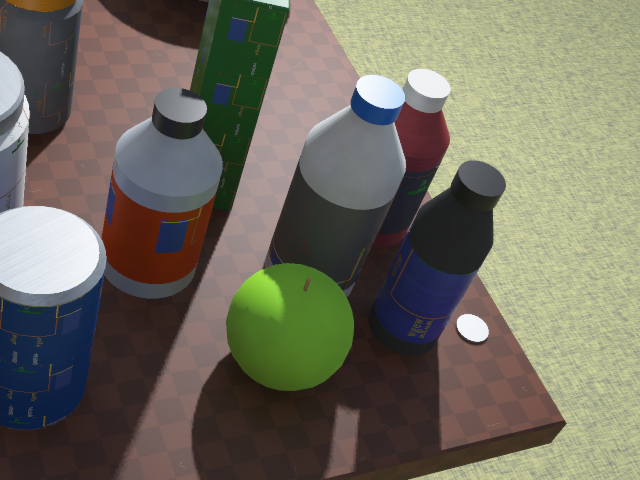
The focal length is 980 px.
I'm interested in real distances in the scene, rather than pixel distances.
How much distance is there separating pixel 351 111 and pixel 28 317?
225 millimetres

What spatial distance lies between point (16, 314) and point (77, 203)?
0.703ft

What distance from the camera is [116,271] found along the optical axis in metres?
0.63

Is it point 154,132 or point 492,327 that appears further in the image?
point 492,327

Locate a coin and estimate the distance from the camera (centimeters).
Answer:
(472, 328), 69.7 centimeters

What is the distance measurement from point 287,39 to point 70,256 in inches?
17.21

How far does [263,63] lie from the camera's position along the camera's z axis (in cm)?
61.7

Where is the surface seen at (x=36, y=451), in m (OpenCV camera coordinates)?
(-0.158, 0.118, 0.550)

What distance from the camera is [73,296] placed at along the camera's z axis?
48.0cm

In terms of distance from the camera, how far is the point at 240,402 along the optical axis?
0.61m

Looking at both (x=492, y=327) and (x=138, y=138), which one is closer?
(x=138, y=138)

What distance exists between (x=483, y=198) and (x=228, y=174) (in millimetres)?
197

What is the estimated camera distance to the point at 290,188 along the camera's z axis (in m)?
0.64

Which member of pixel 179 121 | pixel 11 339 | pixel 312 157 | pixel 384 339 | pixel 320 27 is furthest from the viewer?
pixel 320 27

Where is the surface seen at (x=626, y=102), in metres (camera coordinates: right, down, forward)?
(0.751, -0.337, 2.409)

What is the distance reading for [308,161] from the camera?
0.60 m

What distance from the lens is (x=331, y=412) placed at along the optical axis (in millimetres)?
620

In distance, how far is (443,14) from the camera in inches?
96.78
